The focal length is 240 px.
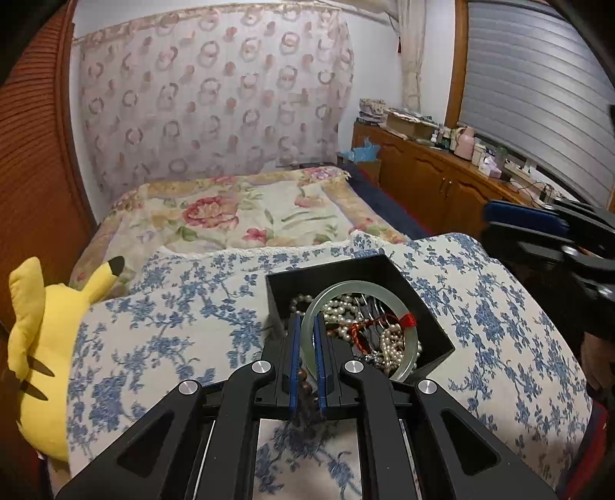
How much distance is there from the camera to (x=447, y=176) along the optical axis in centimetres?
121.9

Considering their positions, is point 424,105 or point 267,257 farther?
point 424,105

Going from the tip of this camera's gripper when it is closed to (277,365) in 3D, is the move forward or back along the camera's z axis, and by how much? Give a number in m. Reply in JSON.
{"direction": "back", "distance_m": 0.046}

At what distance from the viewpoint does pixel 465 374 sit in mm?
191

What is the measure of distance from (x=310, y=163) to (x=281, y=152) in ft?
0.951

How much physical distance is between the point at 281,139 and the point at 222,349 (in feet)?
6.423

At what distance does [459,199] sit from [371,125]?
3.577 feet

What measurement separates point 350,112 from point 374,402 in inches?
91.44

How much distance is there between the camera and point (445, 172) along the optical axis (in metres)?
1.229

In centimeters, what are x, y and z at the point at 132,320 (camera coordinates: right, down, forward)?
(-20.5, 6.9, 21.5)

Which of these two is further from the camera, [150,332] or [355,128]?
[355,128]

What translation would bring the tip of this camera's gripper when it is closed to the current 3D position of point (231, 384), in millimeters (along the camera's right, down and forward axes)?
(-25, 6, -62)

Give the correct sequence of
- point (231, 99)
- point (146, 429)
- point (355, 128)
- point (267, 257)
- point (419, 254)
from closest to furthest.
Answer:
point (146, 429)
point (419, 254)
point (267, 257)
point (231, 99)
point (355, 128)

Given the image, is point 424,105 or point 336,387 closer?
point 336,387

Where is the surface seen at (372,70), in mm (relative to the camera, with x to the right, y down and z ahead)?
(605, -1775, 1595)

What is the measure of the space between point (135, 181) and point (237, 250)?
1.560 m

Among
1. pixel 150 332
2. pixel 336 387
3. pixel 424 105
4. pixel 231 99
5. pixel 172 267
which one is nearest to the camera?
pixel 336 387

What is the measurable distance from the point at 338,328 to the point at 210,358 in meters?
0.127

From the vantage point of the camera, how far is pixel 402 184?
5.296 ft

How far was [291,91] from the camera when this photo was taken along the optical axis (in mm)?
1554

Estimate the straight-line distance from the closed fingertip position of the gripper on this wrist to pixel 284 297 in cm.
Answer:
10.0

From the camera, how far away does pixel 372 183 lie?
1.244 m

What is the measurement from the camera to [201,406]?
61 millimetres

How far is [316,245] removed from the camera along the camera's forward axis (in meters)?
0.759

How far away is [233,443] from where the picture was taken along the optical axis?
0.149 ft

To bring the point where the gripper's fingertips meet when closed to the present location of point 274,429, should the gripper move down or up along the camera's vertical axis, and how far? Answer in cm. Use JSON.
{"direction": "down", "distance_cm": 10.1}

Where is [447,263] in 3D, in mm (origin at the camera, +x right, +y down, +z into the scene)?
(223, 2, 330)
